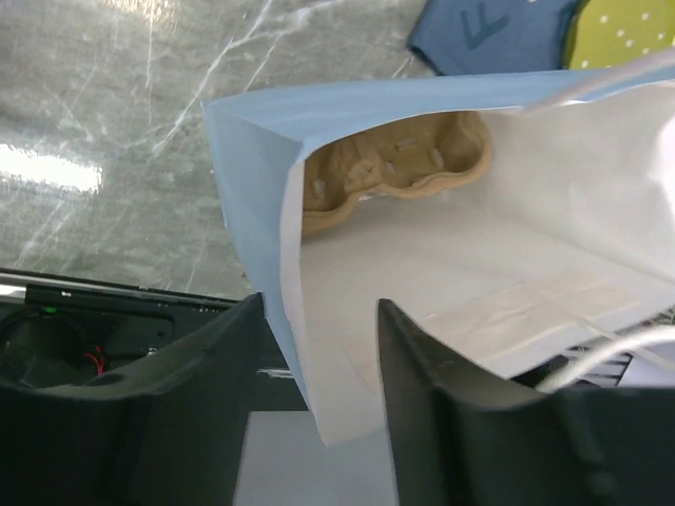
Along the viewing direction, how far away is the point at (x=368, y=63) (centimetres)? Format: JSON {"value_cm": 37.5}
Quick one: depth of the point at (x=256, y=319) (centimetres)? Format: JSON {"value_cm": 14.0}
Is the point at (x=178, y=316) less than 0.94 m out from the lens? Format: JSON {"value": true}
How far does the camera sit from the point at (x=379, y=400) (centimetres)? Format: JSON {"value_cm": 16.9}
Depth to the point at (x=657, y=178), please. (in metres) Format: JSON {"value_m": 0.216}
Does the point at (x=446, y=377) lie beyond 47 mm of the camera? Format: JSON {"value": true}
